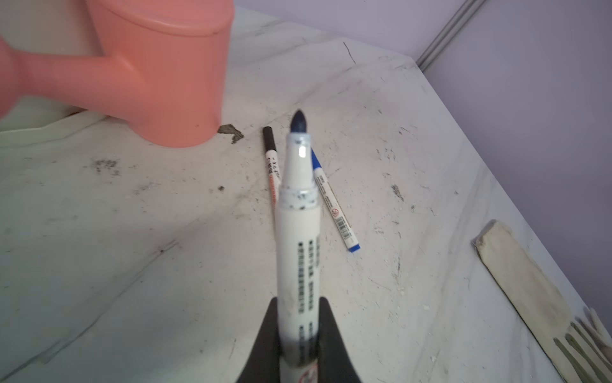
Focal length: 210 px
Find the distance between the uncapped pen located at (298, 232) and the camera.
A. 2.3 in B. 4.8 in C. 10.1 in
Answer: A
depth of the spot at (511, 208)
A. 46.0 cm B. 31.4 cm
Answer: A
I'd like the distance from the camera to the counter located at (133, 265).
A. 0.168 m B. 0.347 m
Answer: A
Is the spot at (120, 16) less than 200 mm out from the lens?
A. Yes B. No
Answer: A
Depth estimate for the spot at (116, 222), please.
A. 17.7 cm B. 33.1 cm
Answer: A
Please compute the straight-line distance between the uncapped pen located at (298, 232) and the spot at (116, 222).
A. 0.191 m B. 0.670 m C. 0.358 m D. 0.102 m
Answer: A
